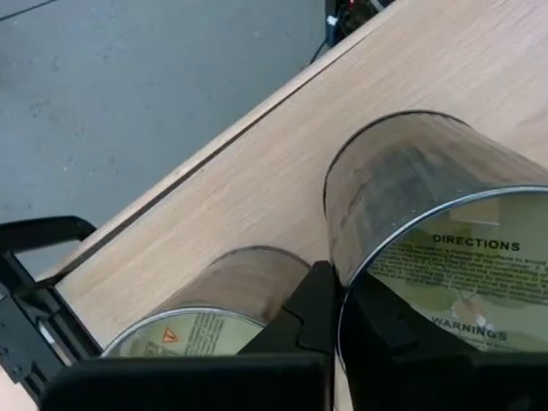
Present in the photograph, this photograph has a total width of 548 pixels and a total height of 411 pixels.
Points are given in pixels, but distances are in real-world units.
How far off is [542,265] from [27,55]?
159.1cm

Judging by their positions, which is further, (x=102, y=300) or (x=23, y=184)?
(x=23, y=184)

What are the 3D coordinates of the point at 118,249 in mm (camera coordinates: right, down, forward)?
(-82, 23, 199)

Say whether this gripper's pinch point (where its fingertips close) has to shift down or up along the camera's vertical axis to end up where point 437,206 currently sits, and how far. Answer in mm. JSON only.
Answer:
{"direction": "up", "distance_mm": 20}

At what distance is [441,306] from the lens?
115mm

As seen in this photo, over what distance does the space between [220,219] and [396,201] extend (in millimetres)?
115

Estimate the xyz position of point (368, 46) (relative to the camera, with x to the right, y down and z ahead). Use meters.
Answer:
(0.044, -0.075, 0.171)

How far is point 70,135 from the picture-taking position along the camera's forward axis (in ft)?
4.25

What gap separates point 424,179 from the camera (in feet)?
0.30

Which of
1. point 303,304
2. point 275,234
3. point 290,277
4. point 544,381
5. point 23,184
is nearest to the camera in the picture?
point 544,381

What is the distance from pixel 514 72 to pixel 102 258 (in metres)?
0.22

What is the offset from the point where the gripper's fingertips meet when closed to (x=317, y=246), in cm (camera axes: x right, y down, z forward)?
(0.6, 0.0, 7.3)

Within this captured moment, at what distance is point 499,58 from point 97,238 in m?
0.34

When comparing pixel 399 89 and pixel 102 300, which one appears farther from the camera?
pixel 102 300

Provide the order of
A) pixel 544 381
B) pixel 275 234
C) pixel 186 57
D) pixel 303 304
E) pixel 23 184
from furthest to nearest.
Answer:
1. pixel 23 184
2. pixel 186 57
3. pixel 275 234
4. pixel 303 304
5. pixel 544 381

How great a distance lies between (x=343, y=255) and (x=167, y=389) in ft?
0.21

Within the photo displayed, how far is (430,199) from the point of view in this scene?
8.1 cm

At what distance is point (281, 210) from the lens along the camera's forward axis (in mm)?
183

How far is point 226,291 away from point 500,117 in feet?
0.48

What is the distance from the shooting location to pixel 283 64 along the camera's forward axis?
116.1 cm

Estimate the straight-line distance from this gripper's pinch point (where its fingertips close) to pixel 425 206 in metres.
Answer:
0.04

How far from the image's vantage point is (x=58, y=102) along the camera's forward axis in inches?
50.83

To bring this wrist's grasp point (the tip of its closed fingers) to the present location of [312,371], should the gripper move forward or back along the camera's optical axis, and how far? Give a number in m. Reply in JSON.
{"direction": "back", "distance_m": 0.074}

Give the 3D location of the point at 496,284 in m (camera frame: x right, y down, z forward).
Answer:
(0.068, 0.024, 0.109)

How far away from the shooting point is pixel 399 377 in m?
0.05

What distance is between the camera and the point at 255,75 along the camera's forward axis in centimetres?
118.0
